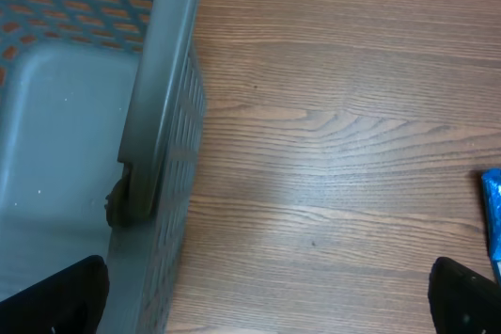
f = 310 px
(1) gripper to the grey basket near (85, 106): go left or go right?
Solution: left
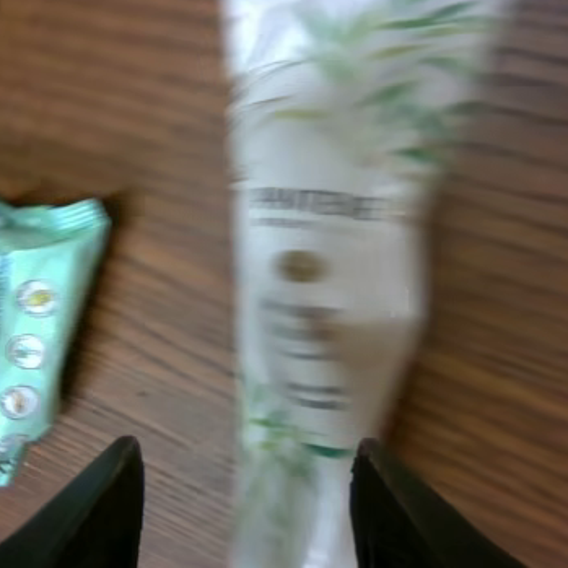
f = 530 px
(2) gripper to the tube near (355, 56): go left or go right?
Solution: right
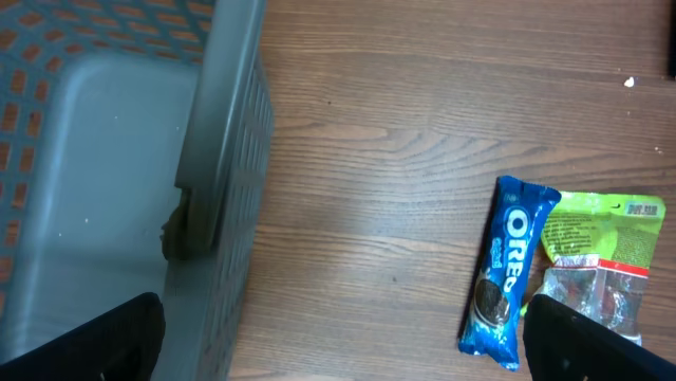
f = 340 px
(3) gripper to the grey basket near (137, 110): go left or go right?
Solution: left
